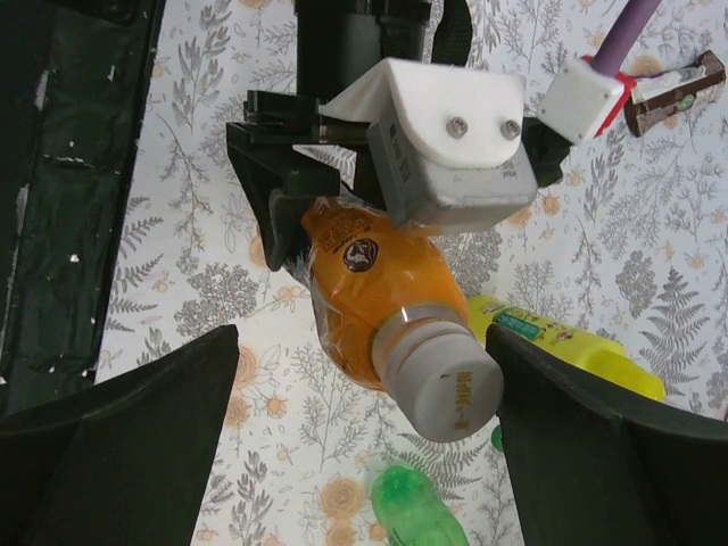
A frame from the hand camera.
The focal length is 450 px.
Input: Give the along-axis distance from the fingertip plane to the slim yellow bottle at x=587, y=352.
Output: 6.7 cm
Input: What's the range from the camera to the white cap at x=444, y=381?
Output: 11.0 cm
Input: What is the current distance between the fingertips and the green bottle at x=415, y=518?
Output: 28.4 cm
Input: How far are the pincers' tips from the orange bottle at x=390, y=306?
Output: 1.9 cm
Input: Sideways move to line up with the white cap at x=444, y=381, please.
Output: right: 2.1 cm
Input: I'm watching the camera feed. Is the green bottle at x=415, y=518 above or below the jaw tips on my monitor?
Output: below
